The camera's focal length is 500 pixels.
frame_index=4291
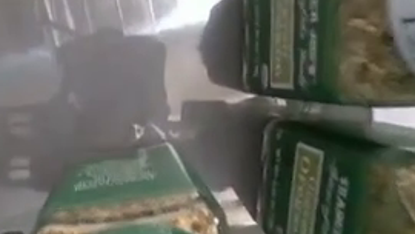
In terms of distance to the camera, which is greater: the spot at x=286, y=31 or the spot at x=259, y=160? spot at x=259, y=160
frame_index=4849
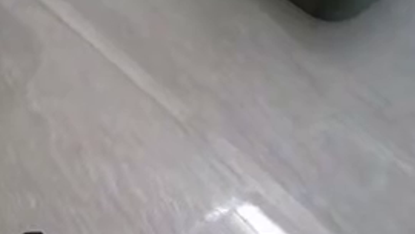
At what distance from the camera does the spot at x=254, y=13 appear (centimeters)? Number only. 40.3
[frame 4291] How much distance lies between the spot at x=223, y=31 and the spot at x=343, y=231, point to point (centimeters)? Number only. 8.8
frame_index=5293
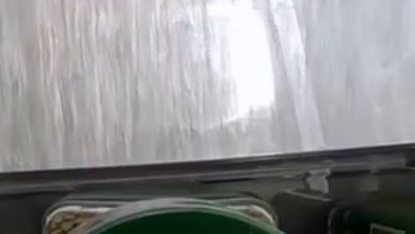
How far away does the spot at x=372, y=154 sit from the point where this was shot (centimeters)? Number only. 17.8
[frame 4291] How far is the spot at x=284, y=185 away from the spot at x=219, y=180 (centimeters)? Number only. 3.6
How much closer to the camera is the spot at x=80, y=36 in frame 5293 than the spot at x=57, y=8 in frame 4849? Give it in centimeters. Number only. 24.9
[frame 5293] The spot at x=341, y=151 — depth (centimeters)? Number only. 17.7
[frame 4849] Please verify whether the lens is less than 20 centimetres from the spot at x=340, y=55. no
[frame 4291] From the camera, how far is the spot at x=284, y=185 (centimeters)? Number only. 16.0
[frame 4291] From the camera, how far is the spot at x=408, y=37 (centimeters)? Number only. 8.9
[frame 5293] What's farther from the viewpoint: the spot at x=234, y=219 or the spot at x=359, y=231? spot at x=359, y=231
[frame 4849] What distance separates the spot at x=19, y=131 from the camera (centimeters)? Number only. 36.6
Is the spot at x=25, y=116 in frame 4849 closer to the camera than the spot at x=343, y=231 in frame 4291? no
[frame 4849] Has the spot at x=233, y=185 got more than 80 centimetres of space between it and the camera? no
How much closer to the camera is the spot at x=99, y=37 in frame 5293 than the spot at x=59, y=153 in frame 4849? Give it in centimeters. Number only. 18.0
